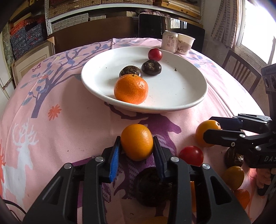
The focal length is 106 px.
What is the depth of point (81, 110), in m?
0.154
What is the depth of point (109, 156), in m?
0.086
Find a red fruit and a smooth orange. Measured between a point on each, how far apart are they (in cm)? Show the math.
Red fruit: pixel (191, 155), depth: about 9.6 cm
Smooth orange: pixel (137, 142), depth: about 9.6 cm
Offset across the image: about 6.1 cm
Depth offset = 9.6 - 9.6 = 0.0 cm
Straight-line distance = sqrt(offset across the image^2 + depth offset^2) = sqrt(6.1^2 + 0.0^2) = 6.1 cm
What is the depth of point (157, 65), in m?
0.206
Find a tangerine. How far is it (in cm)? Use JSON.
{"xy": [131, 91], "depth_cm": 12.5}
